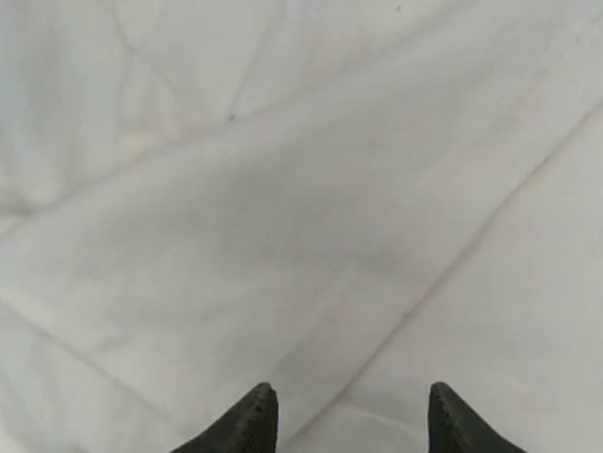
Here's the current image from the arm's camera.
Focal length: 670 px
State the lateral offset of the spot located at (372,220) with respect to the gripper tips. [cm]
Right by 0.6 centimetres
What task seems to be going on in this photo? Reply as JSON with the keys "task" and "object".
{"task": "handling or moving over fabric", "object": "pale, creased cloth"}
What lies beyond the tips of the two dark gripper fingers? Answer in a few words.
A whitish cloth with creases
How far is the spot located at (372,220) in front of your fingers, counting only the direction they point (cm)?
6.8 centimetres
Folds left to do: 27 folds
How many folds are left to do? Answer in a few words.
27 folds
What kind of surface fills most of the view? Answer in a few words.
Pale, wrinkled fabric
